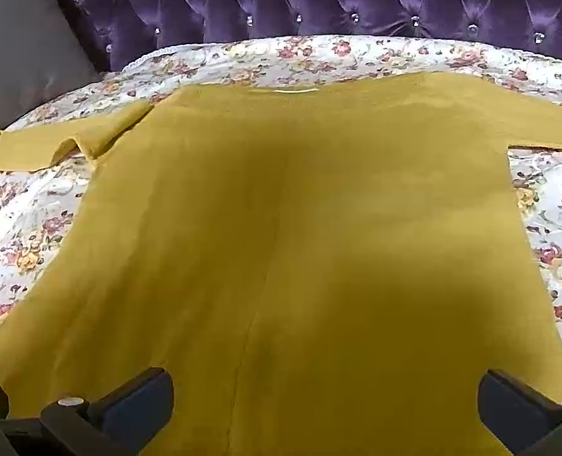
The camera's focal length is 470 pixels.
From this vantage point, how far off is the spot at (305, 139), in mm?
431

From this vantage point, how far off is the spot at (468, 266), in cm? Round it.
27

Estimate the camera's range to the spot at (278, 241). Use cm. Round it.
32

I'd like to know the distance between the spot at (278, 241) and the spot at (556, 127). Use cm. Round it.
31

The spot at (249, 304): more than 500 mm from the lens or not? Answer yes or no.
no

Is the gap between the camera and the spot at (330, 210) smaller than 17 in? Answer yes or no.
yes

